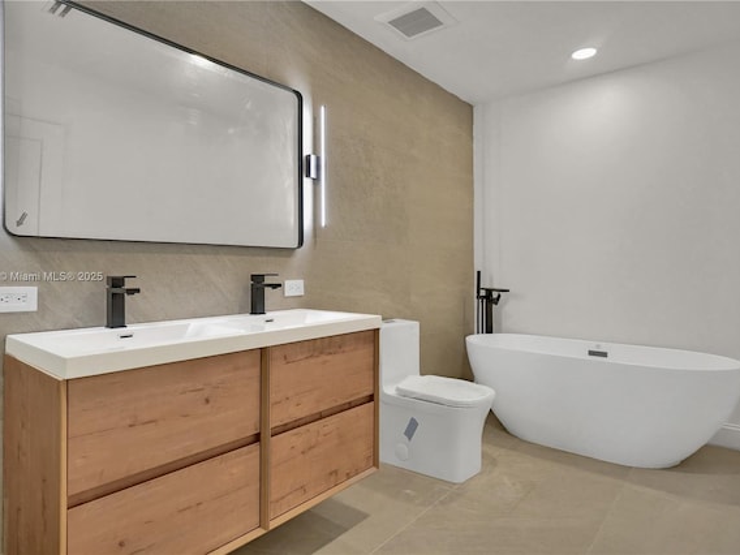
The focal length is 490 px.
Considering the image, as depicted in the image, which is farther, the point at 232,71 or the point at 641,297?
the point at 641,297

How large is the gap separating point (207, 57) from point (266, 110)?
0.36 m

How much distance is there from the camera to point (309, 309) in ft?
8.64

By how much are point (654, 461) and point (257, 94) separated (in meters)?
2.86

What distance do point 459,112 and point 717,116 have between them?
1.73m

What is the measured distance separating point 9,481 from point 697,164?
156 inches

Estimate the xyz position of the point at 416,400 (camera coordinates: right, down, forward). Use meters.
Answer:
(0.25, 0.67, 2.66)

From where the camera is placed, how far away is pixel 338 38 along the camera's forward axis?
112 inches

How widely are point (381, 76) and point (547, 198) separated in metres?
1.63

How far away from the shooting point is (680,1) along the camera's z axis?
105 inches

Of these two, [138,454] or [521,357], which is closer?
[138,454]

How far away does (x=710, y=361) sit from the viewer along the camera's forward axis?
118 inches

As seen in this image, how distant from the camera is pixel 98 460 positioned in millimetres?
1263

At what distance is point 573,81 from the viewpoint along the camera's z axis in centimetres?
370

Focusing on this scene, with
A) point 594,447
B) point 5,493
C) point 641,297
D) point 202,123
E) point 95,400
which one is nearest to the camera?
point 95,400

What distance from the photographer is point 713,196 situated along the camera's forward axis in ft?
10.4

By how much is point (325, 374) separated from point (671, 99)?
3.02 m

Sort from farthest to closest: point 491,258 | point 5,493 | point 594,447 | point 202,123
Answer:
point 491,258
point 594,447
point 202,123
point 5,493

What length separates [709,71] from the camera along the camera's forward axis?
3.20m

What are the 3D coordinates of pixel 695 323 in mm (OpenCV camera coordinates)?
(2102, 300, 3238)

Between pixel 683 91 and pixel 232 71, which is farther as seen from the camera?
pixel 683 91

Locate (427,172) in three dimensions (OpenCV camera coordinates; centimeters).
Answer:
(43, -78, 364)

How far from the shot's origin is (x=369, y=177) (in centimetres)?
308
